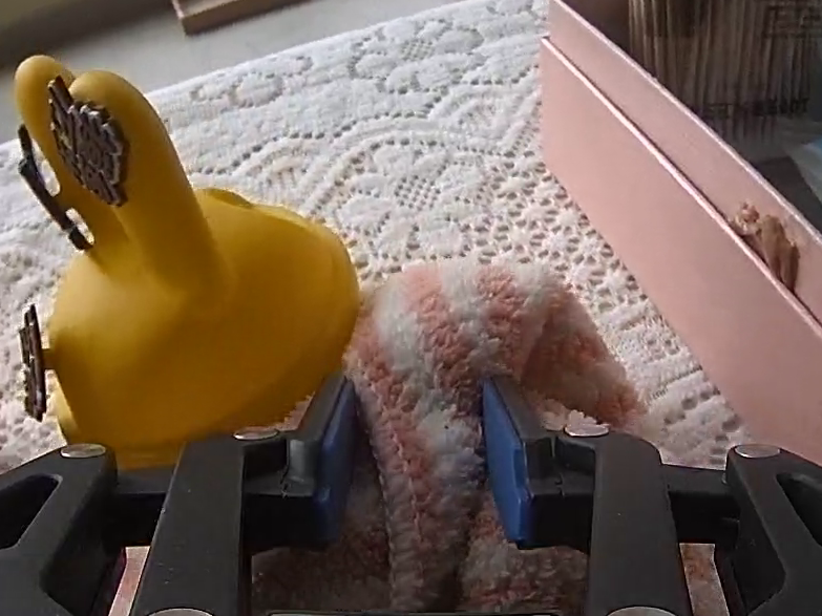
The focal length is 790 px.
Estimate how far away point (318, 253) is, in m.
0.198
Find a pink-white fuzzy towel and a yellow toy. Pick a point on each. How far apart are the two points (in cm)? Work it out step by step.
Pink-white fuzzy towel: pixel (421, 543), depth: about 11.0 cm
Yellow toy: pixel (206, 311), depth: about 16.9 cm
Gap across the image: about 5.4 cm
Depth gap = 16.9 - 11.0 = 5.9 cm
Total distance = sqrt(gap across the image^2 + depth gap^2) = sqrt(5.4^2 + 5.9^2) = 8.0 cm
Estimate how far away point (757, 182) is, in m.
0.159
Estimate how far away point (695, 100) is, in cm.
23.3
